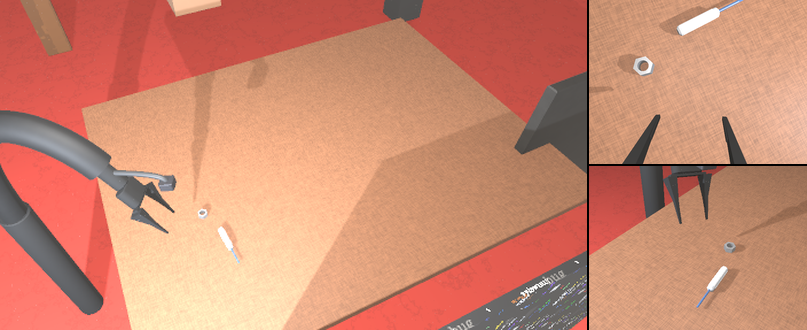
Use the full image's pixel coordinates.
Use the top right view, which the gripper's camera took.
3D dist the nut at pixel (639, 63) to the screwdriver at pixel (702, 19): 12.1 centimeters.
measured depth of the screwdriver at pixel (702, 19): 20.8 centimeters.
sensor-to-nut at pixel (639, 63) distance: 20.2 centimeters.
